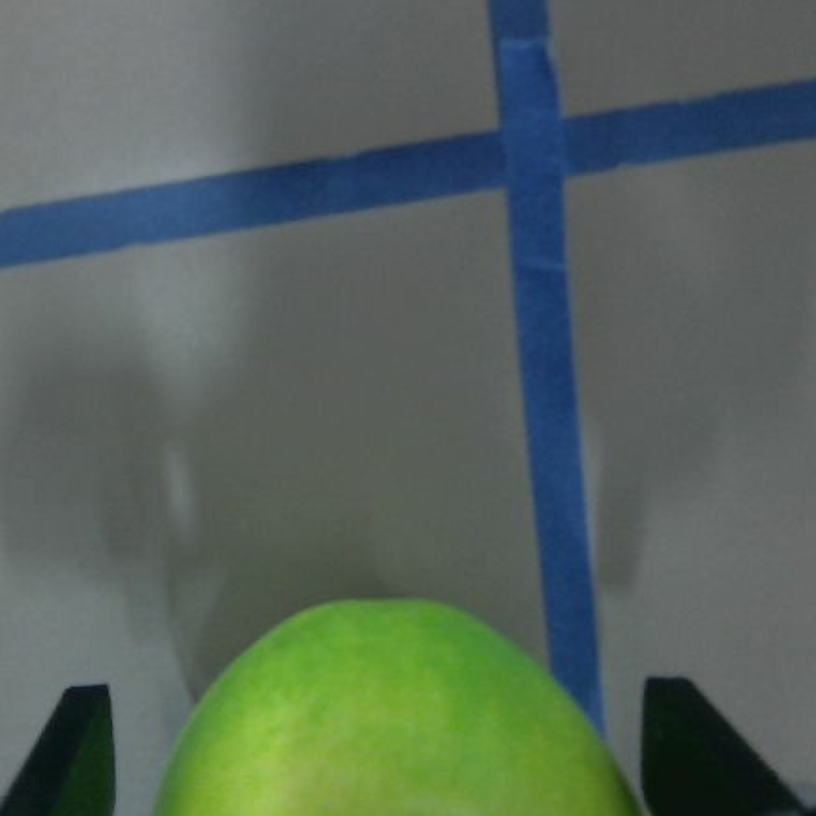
Query: Range to the yellow-green apple at (395, 734)?
Result: 12.8 cm
